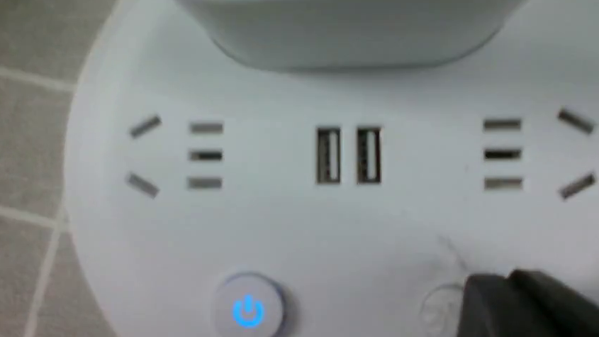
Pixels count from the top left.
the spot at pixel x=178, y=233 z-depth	0.14 m
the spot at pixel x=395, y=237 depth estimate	0.14 m
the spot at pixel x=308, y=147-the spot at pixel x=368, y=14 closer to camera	The spot at pixel x=368, y=14
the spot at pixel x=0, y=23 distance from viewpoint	0.18 m
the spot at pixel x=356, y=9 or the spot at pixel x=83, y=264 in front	The spot at pixel x=356, y=9
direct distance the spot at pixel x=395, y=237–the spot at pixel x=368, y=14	0.05 m
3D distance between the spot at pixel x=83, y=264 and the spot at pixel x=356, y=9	0.09 m
